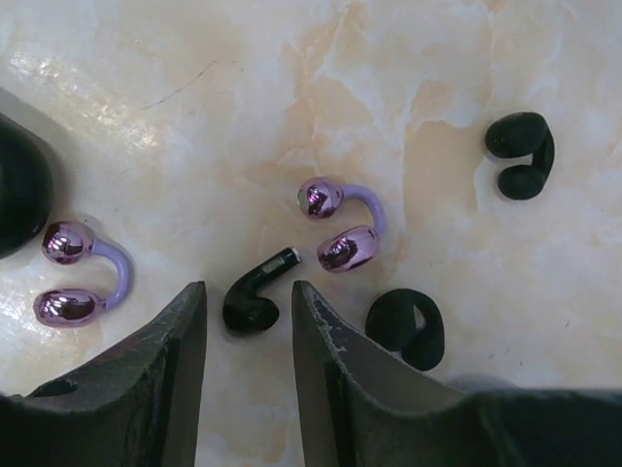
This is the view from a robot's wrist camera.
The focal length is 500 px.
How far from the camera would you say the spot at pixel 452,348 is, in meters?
0.17 meters

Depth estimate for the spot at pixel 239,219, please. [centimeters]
15 centimeters

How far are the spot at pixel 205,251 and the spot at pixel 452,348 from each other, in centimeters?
9 centimeters

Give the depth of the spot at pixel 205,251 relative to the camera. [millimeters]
149 millimeters

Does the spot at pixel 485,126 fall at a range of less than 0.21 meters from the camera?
yep

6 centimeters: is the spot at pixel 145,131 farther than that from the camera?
yep

